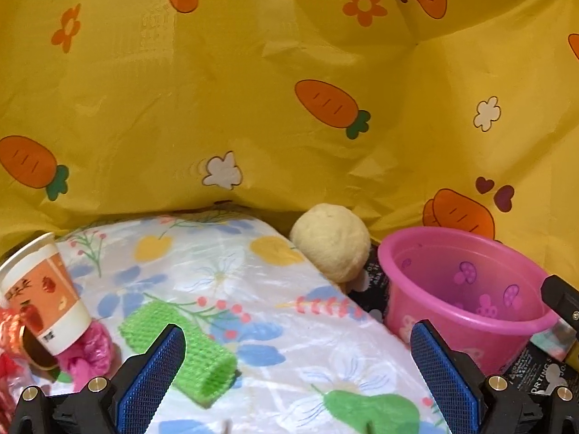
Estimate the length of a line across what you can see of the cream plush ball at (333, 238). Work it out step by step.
Actual size: about 13.4 cm
Endpoints: (306, 211), (362, 267)
Apparent size = sqrt((362 - 306)^2 + (267 - 211)^2) = 79 px
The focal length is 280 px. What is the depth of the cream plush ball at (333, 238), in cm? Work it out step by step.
Distance = focal length * actual size / apparent size = 280 * 13.4 / 79 = 47.5 cm
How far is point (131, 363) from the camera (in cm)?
7.7
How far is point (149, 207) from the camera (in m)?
0.404
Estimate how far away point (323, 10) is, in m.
0.362
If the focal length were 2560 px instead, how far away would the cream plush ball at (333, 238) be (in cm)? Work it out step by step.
Distance = focal length * actual size / apparent size = 2560 * 13.4 / 79 = 434.2 cm
